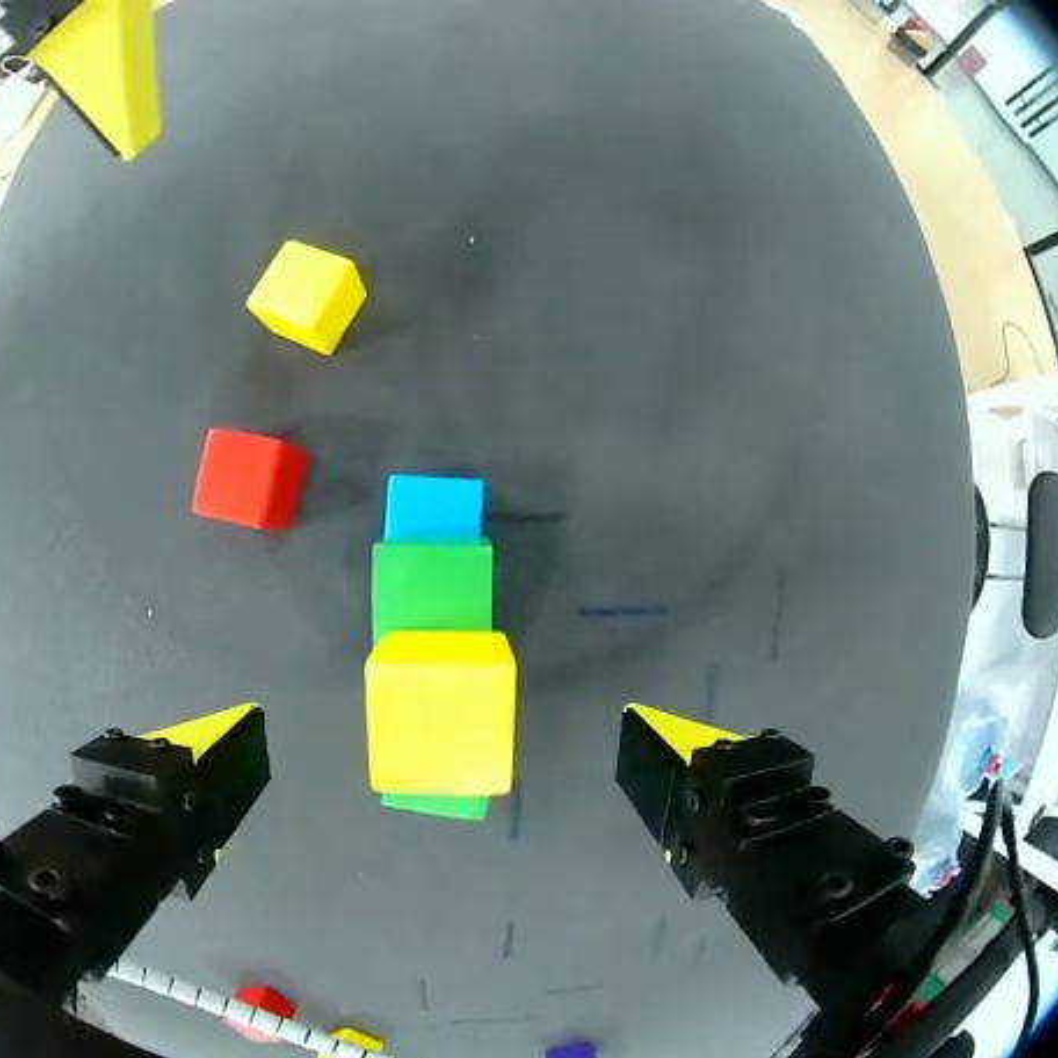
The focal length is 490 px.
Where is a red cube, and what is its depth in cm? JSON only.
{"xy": [251, 474], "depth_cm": 15.3}
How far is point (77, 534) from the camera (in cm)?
18.3
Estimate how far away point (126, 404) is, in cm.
18.1
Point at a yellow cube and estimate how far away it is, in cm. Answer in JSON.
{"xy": [441, 685], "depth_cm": 9.3}
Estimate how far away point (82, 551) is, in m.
0.183
